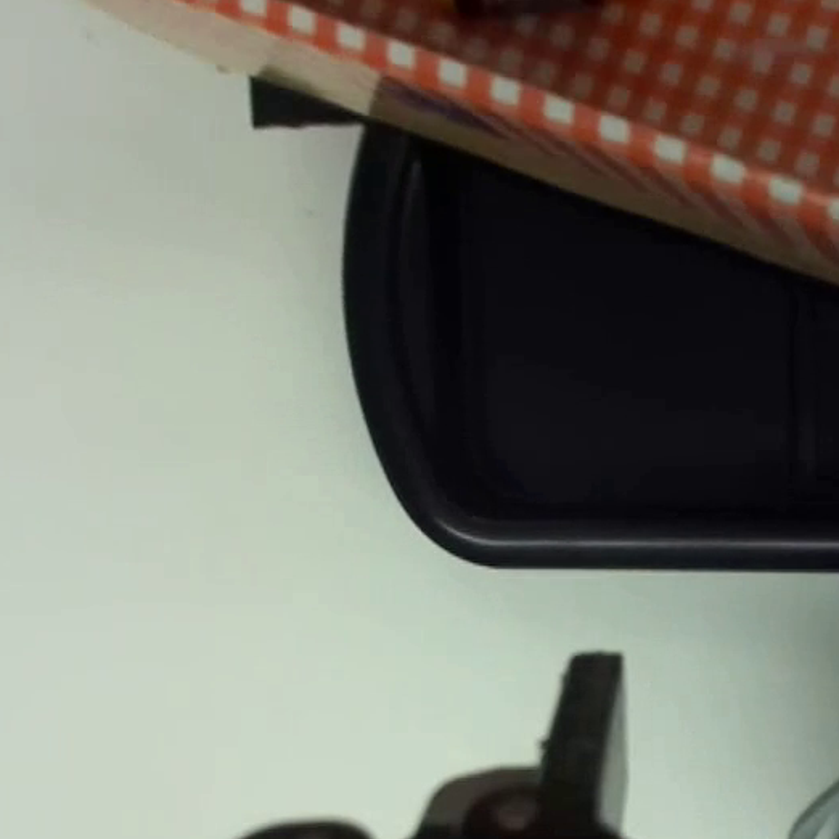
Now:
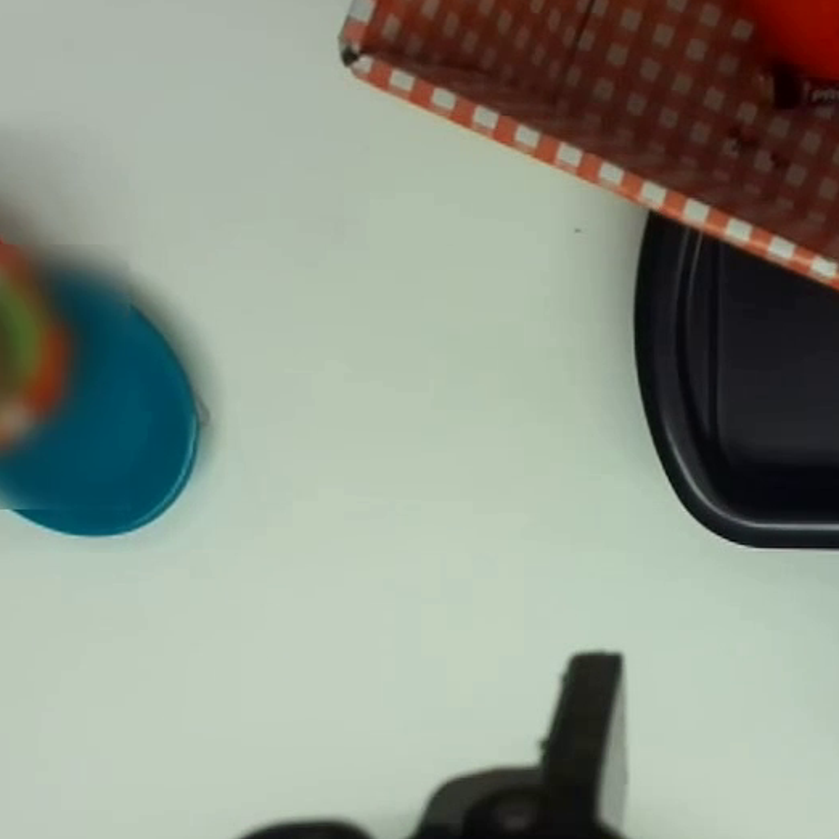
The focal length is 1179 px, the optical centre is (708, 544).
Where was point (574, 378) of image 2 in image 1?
[304, 383]
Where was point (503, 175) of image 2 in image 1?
[225, 155]
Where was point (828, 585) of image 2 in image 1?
[607, 635]
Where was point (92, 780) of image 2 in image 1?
out of view
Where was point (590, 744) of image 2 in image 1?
on the gripper
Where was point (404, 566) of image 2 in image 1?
[120, 616]
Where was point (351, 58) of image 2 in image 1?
out of view
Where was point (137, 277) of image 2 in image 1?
out of view
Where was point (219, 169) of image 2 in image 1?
out of view
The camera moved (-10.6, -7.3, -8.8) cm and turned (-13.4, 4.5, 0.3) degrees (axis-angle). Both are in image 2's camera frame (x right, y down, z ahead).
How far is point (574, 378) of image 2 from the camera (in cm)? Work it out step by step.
Match in image 1: (304, 383)
Lens distortion: small
Without the rotation = (304, 383) rotated by (13.4, -4.5, -0.3) degrees = (166, 79)
Disparity in x = 166 - 574 = -408 px
Pixels from centre = 166 - 708 = -542 px
Depth = (focal length · move right - pixels from centre · move ahead) / disparity = (1179 · (-10.6) - (-542) · (-8.8)) / (-408) = (-12497.4 - 4769.6) / (-408) = -17267 / (-408) = 42.3 cm
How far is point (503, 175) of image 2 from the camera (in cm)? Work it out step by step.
Match in image 1: (225, 155)
Lens distortion: small
Without the rotation = (225, 155) rotated by (13.4, -4.5, -0.3) degrees = (44, -204)
Disparity in x = 44 - 503 = -459 px
Pixels from centre = 44 - 708 = -664 px
Depth = (focal length · move right - pixels from centre · move ahead) / disparity = (1179 · (-10.6) - (-664) · (-8.8)) / (-459) = (-12497.4 - 5843.2) / (-459) = -18340.6 / (-459) = 40.0 cm
